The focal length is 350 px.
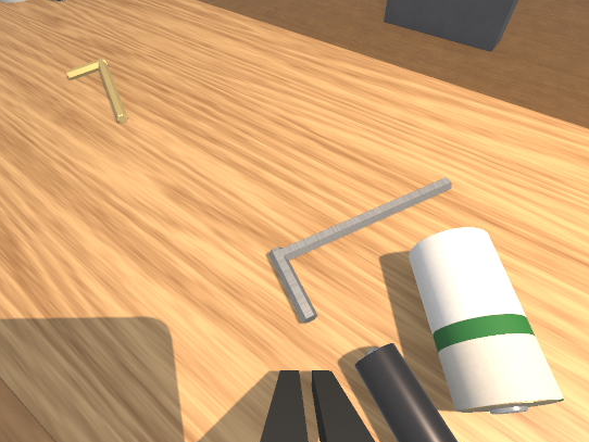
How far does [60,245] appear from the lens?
0.484 feet

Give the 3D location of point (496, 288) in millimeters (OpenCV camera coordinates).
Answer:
(57, 19, 101)

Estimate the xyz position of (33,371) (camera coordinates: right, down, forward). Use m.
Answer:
(-0.094, 0.054, 0.118)

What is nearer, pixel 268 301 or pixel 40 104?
pixel 268 301

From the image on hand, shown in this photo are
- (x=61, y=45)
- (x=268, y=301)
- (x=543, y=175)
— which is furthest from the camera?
(x=61, y=45)

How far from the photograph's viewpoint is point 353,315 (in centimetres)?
12.5

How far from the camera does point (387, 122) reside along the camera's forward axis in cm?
17.8

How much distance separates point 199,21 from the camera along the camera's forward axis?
9.69 inches

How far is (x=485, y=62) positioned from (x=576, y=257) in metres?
1.538

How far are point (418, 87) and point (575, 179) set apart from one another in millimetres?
84

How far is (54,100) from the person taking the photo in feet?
0.677

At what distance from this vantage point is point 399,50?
1.474 meters

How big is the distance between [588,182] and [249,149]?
147 mm

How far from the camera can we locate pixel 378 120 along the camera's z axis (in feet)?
0.590

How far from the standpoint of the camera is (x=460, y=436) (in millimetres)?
103

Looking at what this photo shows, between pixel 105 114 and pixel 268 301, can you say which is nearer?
pixel 268 301

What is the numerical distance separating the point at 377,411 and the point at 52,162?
189mm

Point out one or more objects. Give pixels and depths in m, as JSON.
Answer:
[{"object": "battery", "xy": [417, 424], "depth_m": 0.093}, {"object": "hex key", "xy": [337, 232], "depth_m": 0.138}]
